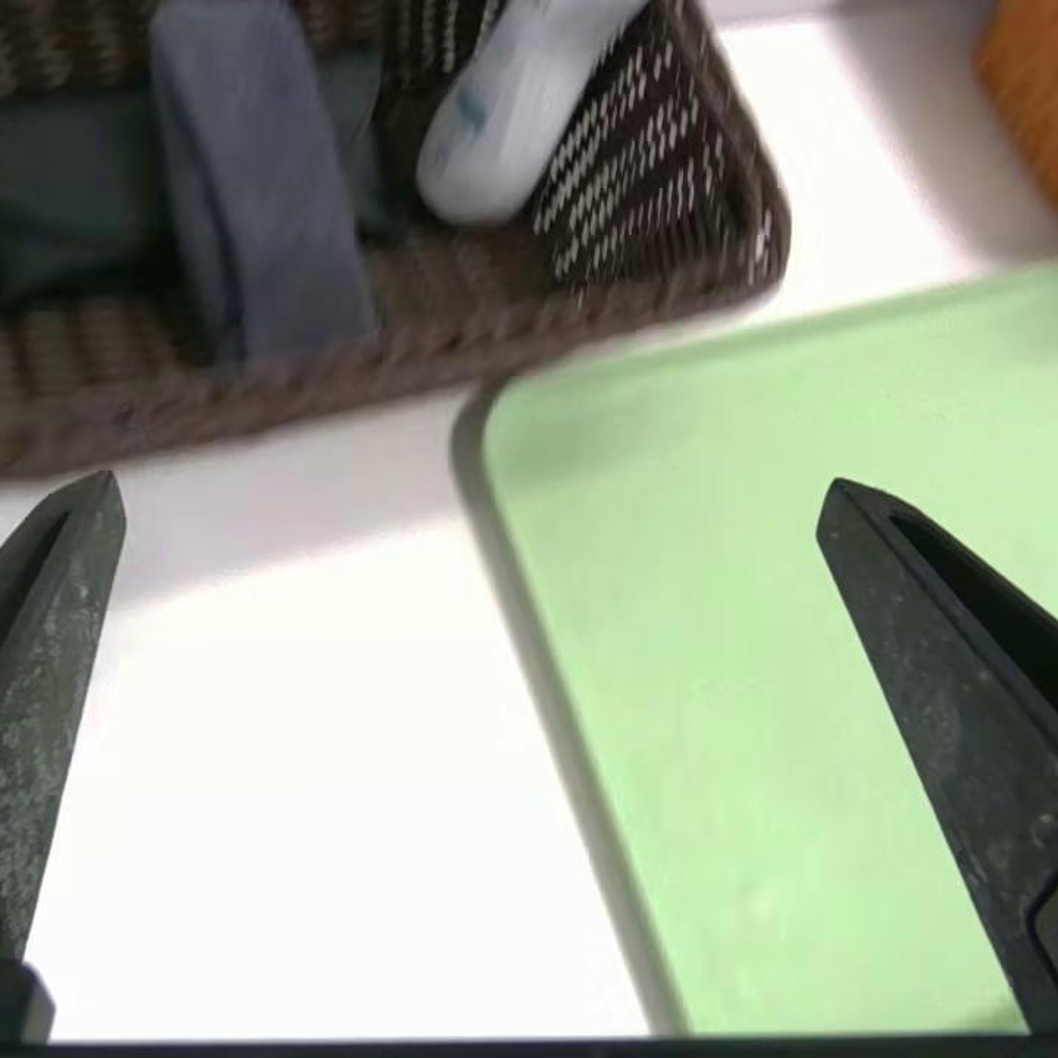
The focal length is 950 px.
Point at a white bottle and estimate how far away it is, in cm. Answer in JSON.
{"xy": [501, 115], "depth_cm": 34.2}
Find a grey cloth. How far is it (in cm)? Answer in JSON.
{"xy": [247, 144], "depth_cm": 29.4}
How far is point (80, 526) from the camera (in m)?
0.109
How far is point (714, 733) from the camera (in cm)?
33.4
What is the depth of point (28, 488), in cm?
33.2
